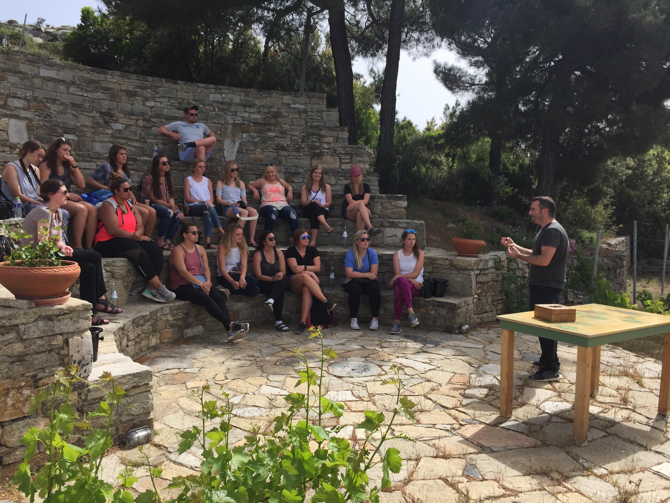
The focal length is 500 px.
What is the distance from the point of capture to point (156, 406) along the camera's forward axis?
360cm

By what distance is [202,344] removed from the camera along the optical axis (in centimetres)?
528

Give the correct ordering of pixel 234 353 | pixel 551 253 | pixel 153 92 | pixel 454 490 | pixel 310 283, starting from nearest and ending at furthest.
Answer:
pixel 454 490
pixel 551 253
pixel 234 353
pixel 310 283
pixel 153 92

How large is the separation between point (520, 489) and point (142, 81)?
386 inches

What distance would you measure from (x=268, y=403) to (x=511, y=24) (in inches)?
427

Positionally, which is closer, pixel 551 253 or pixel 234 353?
pixel 551 253

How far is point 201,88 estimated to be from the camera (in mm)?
10281

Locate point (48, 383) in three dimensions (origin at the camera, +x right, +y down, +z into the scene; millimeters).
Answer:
(-1631, 752, 2820)

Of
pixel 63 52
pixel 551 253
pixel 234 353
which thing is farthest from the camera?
pixel 63 52

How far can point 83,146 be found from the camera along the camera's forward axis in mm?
8664

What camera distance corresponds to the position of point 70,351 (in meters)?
2.89

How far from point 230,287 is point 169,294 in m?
0.78

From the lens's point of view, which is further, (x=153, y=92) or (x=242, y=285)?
(x=153, y=92)

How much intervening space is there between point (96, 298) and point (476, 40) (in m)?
11.0

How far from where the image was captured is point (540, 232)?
14.1 feet

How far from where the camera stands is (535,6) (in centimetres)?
1073

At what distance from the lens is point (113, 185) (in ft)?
16.7

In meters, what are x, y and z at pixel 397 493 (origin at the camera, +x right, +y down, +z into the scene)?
(0.32, 1.24, 2.55)

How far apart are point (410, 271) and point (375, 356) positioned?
5.32 feet

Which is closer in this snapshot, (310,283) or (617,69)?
(310,283)

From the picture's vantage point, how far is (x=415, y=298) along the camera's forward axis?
20.9ft

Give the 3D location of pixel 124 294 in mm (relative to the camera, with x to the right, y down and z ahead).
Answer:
(-2174, 446, 5117)

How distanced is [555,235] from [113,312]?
4.05 meters
